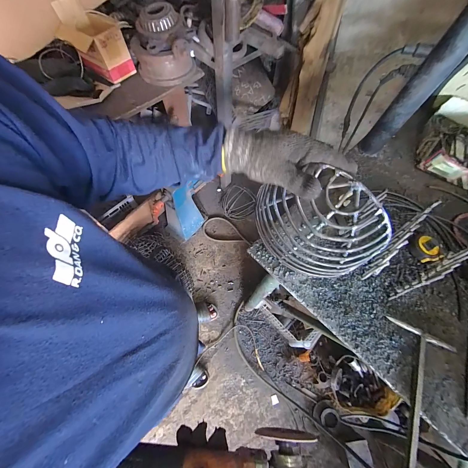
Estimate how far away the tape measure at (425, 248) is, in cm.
47.2
